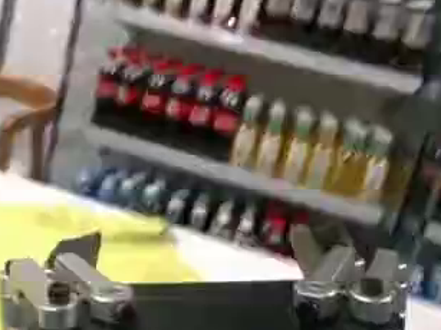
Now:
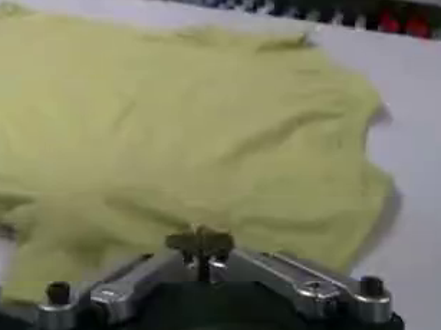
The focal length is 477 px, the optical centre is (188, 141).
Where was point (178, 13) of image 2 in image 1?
[20, 192]
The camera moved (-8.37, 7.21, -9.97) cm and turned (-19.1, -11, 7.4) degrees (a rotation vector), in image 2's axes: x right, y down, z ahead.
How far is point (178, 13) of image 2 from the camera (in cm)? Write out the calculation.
Match in image 1: (20, 192)
Lens distortion: small
With the camera's turn undone = (20, 192) rotated by (19.1, 11, -7.4) degrees = (114, 47)
Parallax in x = 114 - 178 = -64 px
Pixels from centre = 114 - 188 = -74 px
Depth = (focal length × move right - pixels from centre × move ahead) / parallax = (477 × (-8.37) - (-74) × (-9.97)) / (-64) = (-3992.49 - 737.78) / (-64) = -4730.27 / (-64) = 73.9 cm
